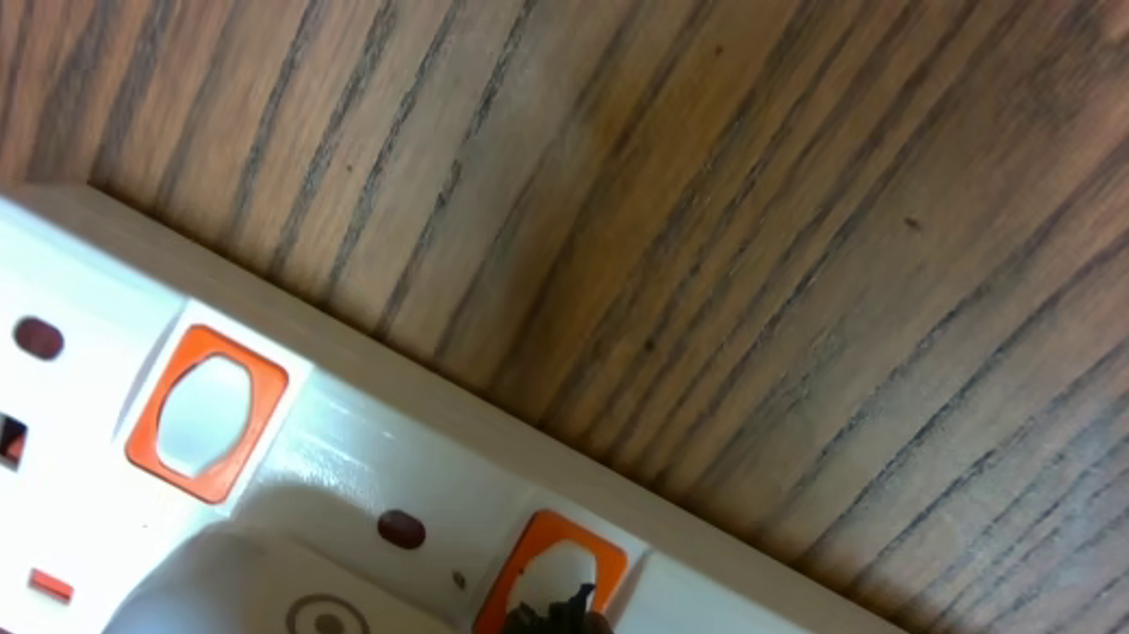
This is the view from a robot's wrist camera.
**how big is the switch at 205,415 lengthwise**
17 millimetres.

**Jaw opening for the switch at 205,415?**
11 millimetres.

